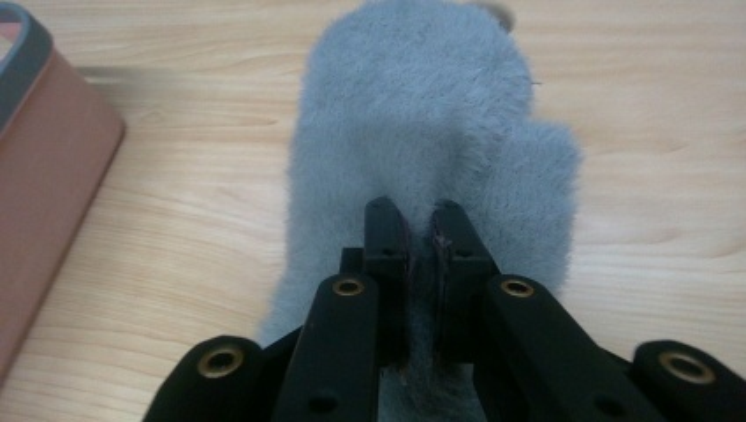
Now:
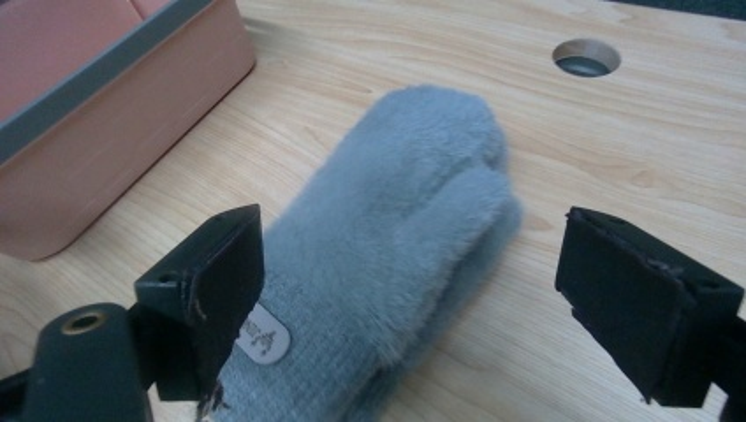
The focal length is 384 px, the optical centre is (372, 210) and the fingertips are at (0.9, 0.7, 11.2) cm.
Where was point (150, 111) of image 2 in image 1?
[12, 239]
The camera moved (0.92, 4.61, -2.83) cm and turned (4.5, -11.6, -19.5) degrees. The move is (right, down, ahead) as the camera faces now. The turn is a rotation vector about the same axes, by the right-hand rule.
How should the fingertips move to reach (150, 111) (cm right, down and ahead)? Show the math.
In image 1: (12, 239)
Lens distortion: small
Without the rotation = (12, 239) rotated by (-4.5, 11.6, 19.5) degrees = (140, 170)
Disparity in y = 170 - 111 = 59 px
Pixels from centre = 170 - 210 = -40 px
Depth = (focal length * move down - pixels from centre * move ahead) / disparity = (384 * 4.61 - (-40) * (-2.83)) / 59 = (1770.24 - 113.2) / 59 = 1657.04 / 59 = 28.1 cm
Right of the camera ~ -16.4 cm
Down from the camera ~ -7.3 cm
Offset = (right, down, depth) - fingertips = (-16.4, -7.3, 28.1) - (0.9, 0.7, 11.2) = (-17.3, -8.0, 16.9) cm
Between the fingers? no
